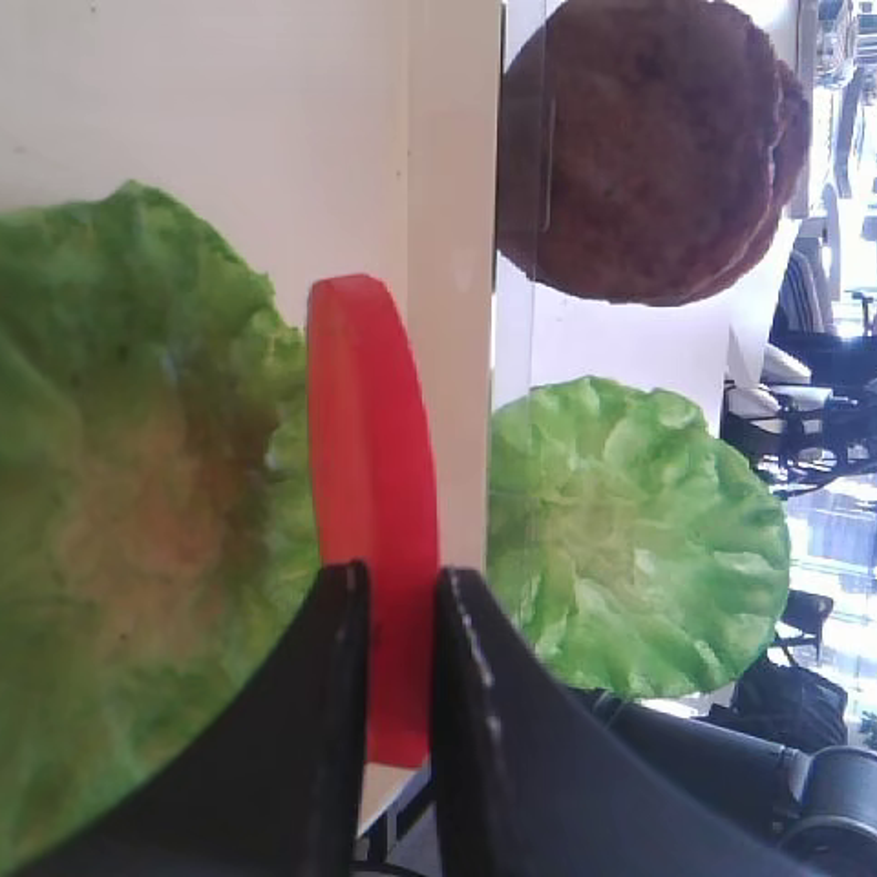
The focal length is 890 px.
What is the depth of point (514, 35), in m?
0.255
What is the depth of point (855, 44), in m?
1.047
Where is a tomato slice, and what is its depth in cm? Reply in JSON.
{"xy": [375, 488], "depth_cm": 11.1}
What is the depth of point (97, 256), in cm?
14.4
